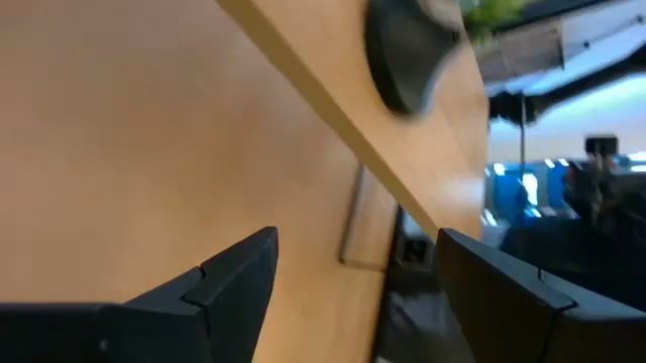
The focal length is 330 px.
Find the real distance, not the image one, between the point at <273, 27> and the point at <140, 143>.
14.8 centimetres

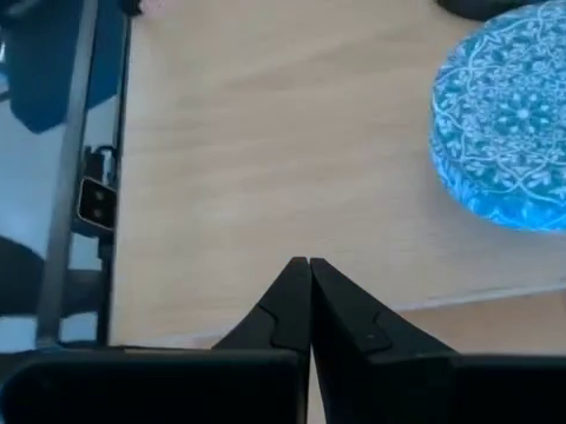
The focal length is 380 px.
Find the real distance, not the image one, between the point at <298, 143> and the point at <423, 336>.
11.6 centimetres

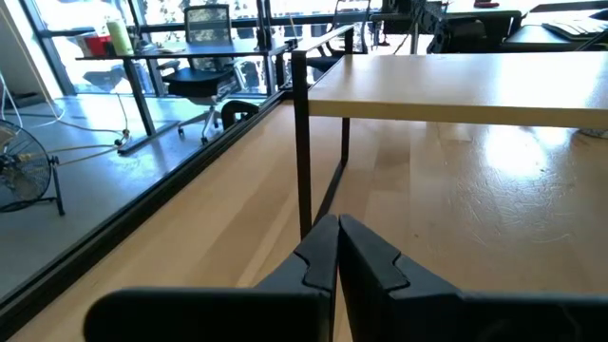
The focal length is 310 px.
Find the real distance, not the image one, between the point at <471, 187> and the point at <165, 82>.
277.6 centimetres

